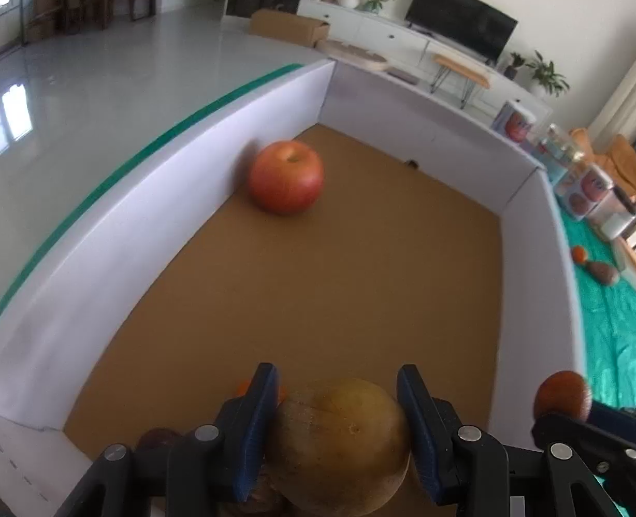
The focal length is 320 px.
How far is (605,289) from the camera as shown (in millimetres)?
388

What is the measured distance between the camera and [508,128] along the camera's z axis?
0.446m

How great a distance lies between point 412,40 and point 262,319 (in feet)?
9.144

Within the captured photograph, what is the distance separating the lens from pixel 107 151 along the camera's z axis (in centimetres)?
114.4

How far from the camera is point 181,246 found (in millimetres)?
241

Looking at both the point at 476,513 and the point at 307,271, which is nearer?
the point at 476,513

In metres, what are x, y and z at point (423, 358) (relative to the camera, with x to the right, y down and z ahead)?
(0.082, 0.076, 0.230)

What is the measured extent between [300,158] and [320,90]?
0.151 m

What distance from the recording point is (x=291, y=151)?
0.257m

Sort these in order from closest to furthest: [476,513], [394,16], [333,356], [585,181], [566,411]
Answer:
1. [476,513]
2. [566,411]
3. [333,356]
4. [585,181]
5. [394,16]

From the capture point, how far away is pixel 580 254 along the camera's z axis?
0.386m

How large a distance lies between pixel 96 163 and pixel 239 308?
4.357 feet

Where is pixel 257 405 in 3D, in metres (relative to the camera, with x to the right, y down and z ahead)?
(-0.018, 0.042, 0.084)

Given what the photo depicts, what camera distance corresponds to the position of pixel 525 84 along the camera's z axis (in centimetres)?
203.6

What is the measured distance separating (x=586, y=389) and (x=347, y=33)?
296.8 cm

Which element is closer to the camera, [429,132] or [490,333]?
[490,333]

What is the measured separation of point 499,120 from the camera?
45.3 cm

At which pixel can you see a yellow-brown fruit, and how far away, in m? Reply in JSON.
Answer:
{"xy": [340, 444], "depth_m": 0.074}
